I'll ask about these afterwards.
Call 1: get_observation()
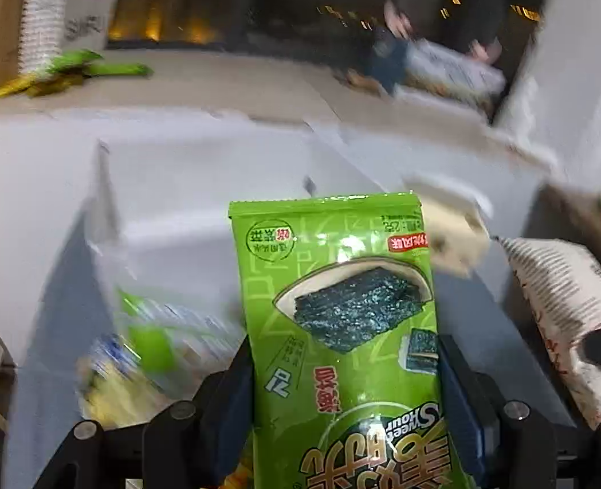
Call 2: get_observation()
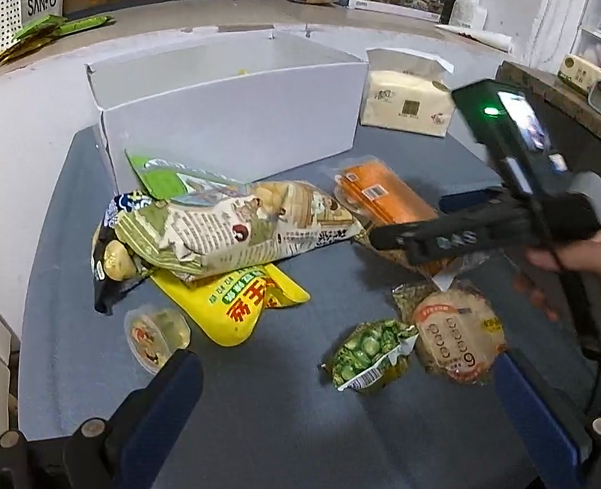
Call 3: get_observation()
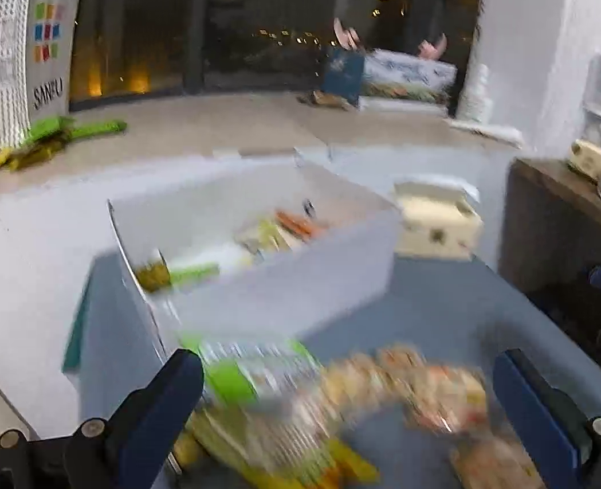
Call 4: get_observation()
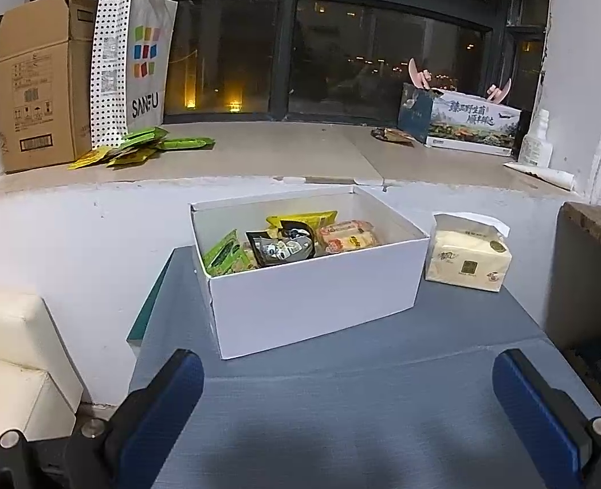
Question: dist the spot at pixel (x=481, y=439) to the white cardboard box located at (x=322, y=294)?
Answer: 24.8 centimetres.

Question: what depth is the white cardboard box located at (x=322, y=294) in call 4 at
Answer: 41.1 centimetres.

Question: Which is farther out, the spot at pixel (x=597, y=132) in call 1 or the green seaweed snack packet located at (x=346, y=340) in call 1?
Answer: The spot at pixel (x=597, y=132) in call 1.

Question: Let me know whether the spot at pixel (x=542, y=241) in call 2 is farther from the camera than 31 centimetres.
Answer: No.

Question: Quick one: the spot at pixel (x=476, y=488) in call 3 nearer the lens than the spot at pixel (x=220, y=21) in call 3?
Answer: Yes.

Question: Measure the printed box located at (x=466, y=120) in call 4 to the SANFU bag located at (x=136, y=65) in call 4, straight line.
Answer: 89.6 centimetres.

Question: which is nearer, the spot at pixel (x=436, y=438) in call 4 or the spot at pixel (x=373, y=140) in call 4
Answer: The spot at pixel (x=436, y=438) in call 4.

